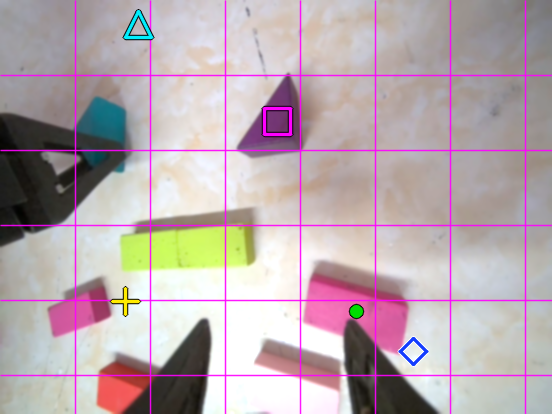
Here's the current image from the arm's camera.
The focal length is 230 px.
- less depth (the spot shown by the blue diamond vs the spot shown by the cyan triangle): The spot shown by the blue diamond
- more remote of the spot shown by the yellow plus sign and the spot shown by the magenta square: The spot shown by the yellow plus sign
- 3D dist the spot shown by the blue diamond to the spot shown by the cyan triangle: 34.6 centimeters
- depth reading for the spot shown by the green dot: 14.9 centimeters
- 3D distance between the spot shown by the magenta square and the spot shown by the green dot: 12.4 centimeters
